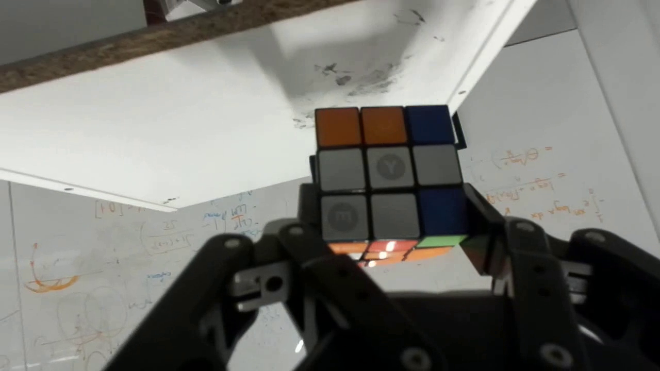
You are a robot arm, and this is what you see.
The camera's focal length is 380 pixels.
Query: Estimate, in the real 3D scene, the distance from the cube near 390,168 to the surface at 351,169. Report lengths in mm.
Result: 16mm.
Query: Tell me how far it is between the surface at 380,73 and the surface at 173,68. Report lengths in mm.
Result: 112mm.
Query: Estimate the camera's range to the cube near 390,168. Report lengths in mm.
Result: 153mm.
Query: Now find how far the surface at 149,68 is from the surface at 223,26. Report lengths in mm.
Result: 40mm.
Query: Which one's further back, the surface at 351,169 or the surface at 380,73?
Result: The surface at 380,73.
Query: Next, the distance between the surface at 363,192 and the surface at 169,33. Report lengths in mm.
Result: 96mm.
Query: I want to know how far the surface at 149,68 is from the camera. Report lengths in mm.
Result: 160mm.
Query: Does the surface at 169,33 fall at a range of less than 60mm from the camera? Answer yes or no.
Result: No.
